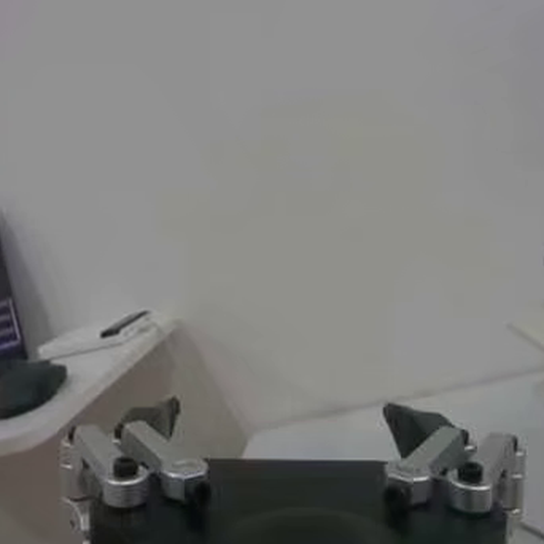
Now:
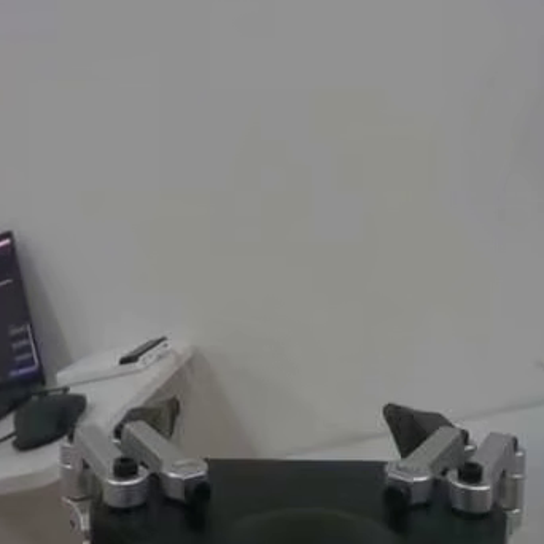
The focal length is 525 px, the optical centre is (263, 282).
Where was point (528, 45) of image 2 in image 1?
[509, 17]
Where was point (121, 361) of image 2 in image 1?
[102, 334]
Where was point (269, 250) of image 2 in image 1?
[251, 223]
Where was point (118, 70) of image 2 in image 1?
[98, 41]
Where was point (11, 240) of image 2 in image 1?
out of view
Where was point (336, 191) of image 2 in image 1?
[317, 164]
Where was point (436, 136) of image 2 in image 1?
[417, 108]
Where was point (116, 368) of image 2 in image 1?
[98, 341]
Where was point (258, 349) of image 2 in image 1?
[240, 322]
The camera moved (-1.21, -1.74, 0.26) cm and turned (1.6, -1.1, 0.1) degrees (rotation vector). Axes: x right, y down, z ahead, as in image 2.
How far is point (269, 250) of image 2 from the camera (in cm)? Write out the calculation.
Same point in image 1: (251, 223)
Lens distortion: small
Corrected for the turn = (251, 223) rotated by (-1.6, 1.1, -0.1) degrees = (261, 238)
Shift in y = 238 − 250 = -12 px
Pixels from centre = 238 − 282 = -44 px
Depth = (focal length × move down − pixels from centre × move ahead) ÷ shift = (525 × (-1.74) − (-44) × 0.26) ÷ (-12) = (-913.5 − (-11.44)) ÷ (-12) = -902.06 ÷ (-12) = 75.2 cm
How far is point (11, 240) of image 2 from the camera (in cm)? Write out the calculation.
Same point in image 1: out of view, so can't triangulate
Depth by eye ≈ 84.3 cm
